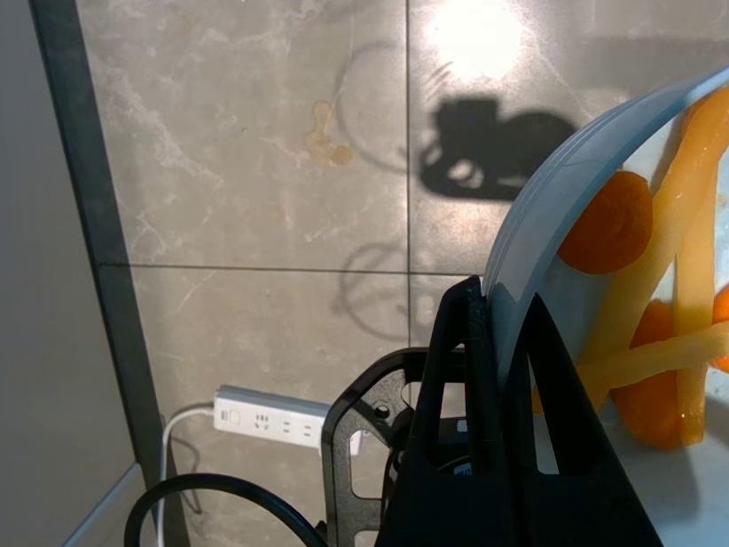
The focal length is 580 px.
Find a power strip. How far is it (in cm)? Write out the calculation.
Pixel: (271, 417)
Endpoints: (264, 438), (273, 394)
Size in the image = √((273 - 264)² + (438 - 394)²) = 45 px
Real size ≈ 6.3 cm
Distance from the camera = focal length × real size / size in the image = 580 × 6.3 / 45 = 81.2 cm
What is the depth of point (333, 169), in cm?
69.9
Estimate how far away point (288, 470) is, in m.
0.882
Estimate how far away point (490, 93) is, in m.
0.657
